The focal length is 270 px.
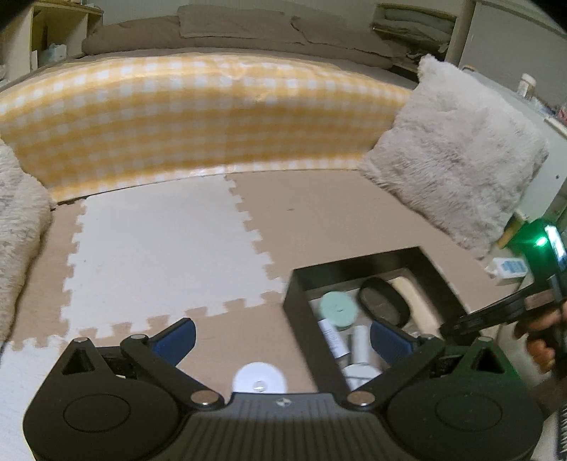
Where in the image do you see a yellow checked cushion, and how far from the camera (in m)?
(213, 117), 0.382 m

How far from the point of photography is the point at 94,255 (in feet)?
1.030

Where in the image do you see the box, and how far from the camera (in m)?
(301, 309), 0.257 m

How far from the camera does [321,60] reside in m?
1.214

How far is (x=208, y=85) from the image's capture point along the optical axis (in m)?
0.332

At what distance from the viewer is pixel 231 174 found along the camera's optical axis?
500 millimetres

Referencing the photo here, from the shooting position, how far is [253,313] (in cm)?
30.5

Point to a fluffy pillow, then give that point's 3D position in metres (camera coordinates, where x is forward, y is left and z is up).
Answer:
(457, 153), at (0.410, -0.348, 0.210)

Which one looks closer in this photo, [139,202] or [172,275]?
[172,275]

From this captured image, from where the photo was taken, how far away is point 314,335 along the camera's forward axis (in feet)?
0.781

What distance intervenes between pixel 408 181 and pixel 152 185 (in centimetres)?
51.7

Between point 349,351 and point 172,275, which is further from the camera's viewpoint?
point 172,275

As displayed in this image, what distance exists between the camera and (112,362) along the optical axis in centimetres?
7.8

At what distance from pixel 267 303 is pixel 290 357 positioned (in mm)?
74

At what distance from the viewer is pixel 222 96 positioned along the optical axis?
1.159 feet

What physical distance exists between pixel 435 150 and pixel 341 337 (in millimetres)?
422

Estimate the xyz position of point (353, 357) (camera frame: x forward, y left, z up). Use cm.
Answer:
(26.2, -7.6, -10.5)

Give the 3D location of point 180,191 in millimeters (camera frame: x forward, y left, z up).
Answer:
(440, 183, 121)

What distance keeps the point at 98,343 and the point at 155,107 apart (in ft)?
1.120

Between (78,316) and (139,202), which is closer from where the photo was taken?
(78,316)

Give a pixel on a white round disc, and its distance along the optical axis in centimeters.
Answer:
(260, 381), 23.4 centimeters
